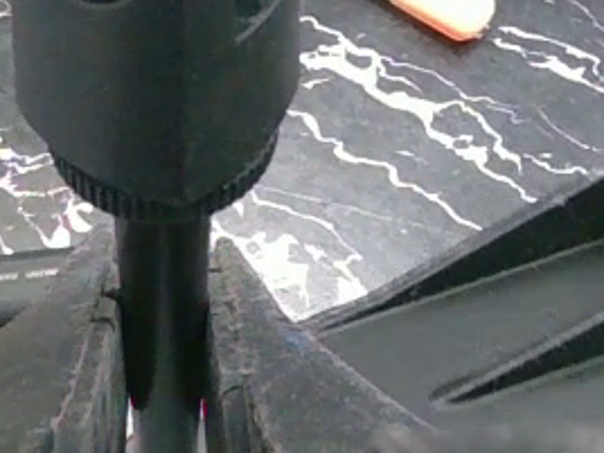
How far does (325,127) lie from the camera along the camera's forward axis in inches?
16.00

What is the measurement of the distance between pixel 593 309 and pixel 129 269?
9.4cm

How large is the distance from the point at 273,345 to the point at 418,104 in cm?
33.0

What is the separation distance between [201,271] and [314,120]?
30.7 centimetres

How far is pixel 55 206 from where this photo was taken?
37.2 cm

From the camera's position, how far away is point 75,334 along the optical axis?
0.324 ft

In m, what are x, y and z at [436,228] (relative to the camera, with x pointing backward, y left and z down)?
(-0.387, -0.050, 0.000)

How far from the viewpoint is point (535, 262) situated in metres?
0.176

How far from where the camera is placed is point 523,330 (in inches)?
6.63

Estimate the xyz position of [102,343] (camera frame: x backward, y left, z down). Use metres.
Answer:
(-0.099, 0.020, 0.012)

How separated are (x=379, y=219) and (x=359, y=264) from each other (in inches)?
0.88

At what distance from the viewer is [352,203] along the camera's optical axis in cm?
38.9

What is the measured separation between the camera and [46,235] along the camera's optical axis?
36.4 centimetres

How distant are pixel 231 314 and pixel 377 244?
27.7 cm

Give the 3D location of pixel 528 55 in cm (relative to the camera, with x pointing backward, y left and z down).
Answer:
(-43.9, -9.8, -7.6)

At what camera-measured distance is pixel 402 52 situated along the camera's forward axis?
0.432 m

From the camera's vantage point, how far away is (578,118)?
425mm

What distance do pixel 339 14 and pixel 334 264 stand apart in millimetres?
128
